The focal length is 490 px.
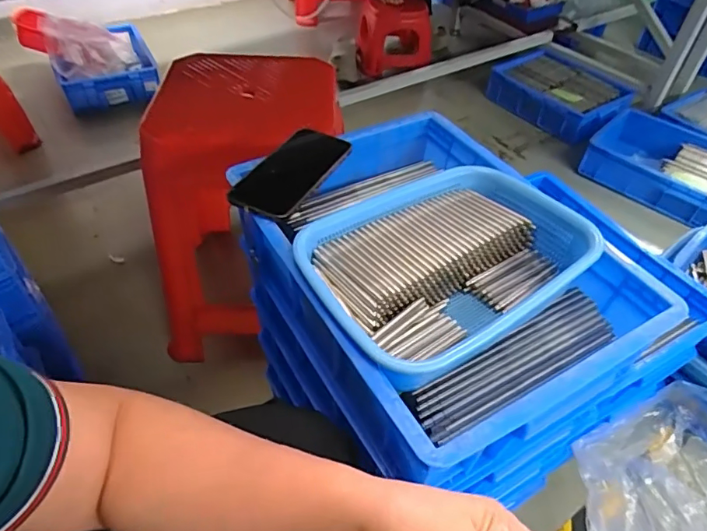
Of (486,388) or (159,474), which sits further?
(486,388)

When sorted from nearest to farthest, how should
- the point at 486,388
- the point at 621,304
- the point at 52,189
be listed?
1. the point at 486,388
2. the point at 621,304
3. the point at 52,189

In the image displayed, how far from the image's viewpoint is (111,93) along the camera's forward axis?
148.4 centimetres

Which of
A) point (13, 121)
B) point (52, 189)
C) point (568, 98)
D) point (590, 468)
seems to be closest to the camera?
point (590, 468)

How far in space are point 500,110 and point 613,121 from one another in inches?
14.07

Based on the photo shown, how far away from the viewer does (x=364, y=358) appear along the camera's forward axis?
15.49 inches

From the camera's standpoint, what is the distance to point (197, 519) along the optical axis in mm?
306

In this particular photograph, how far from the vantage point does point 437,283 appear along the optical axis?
0.507 metres

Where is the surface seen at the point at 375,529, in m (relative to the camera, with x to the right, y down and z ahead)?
(0.013, 0.151, 0.271)

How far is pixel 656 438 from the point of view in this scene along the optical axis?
0.827 meters

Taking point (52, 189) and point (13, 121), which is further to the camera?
point (13, 121)

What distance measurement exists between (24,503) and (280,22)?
217.4 cm

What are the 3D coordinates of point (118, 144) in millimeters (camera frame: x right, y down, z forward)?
(-673, -343, 1420)

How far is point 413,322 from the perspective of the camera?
47.9cm

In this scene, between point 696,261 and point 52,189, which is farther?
point 52,189

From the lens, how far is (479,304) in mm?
517

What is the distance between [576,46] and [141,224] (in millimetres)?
1919

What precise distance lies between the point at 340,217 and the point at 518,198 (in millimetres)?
218

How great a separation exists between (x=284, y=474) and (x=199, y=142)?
0.514 m

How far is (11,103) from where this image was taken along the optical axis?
4.147 ft

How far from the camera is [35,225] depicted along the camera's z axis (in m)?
1.118

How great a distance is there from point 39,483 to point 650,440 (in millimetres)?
905

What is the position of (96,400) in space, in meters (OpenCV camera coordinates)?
(-0.181, 0.096, 0.342)
